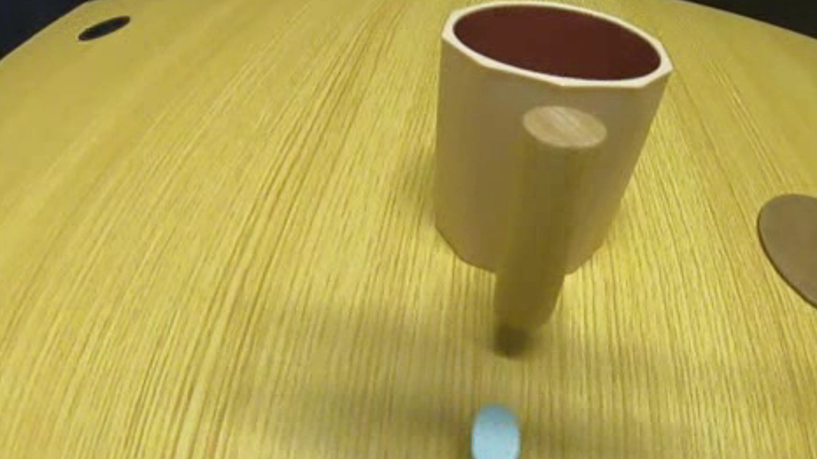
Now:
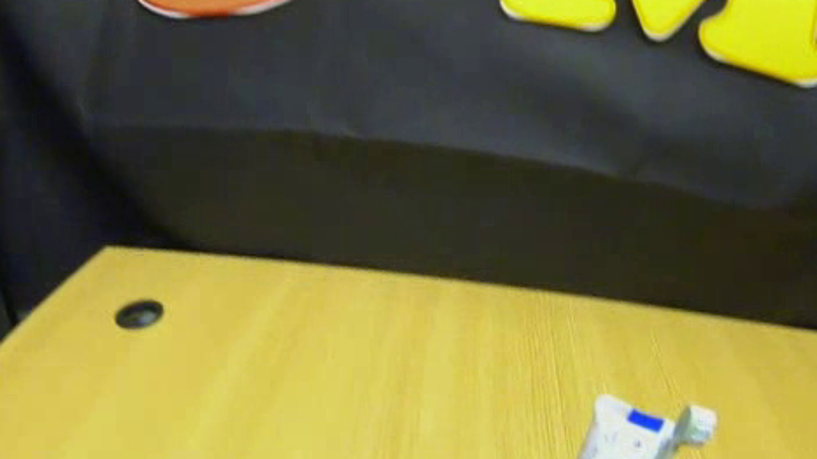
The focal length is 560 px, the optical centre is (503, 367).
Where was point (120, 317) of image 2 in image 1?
[84, 35]
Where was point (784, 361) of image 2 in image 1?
out of view
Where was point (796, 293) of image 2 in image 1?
out of view
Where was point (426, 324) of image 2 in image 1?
[416, 2]
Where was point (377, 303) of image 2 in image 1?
out of view
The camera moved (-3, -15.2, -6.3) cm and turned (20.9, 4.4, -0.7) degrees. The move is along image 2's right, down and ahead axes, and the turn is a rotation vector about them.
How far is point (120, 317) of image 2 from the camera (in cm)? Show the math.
In image 1: (84, 35)
Lens distortion: too large to triangulate
Depth: about 46.2 cm
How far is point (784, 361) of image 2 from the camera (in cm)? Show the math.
In image 1: out of view, so can't triangulate
Depth: about 60.2 cm
